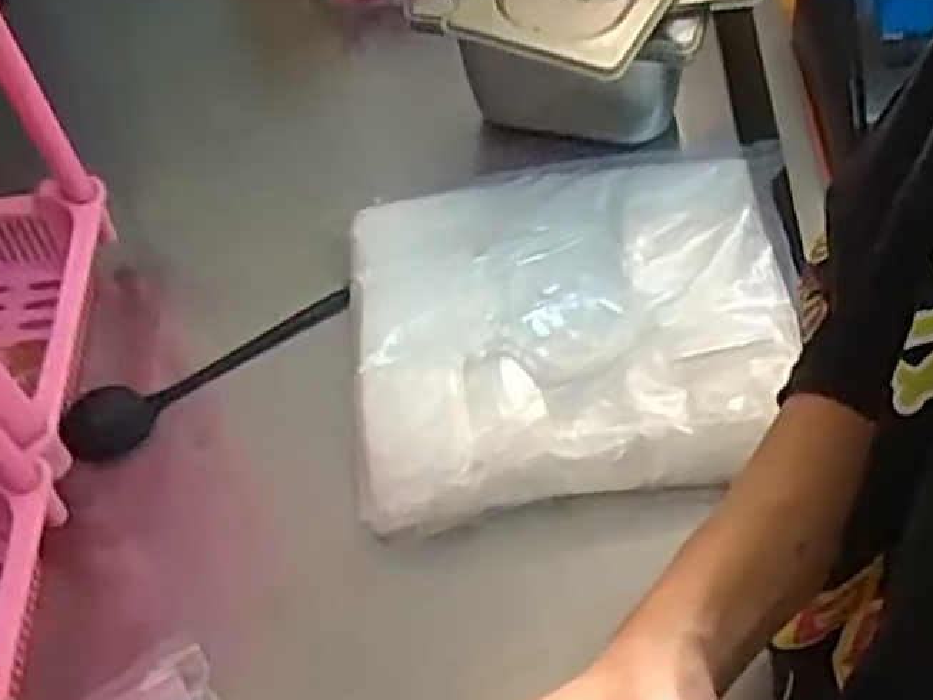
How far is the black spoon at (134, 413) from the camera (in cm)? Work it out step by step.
Edge pixels: (62, 441), (350, 297)
Actual size parallel to the image plane ≈ 19.0 cm
Size in pixels = √((350 − 62)² + (441 − 297)²) = 322 px
Focal length ≈ 1120 px
Depth = focal length × actual size / size in pixels = 1120 × 19.0 / 322 = 66.1 cm
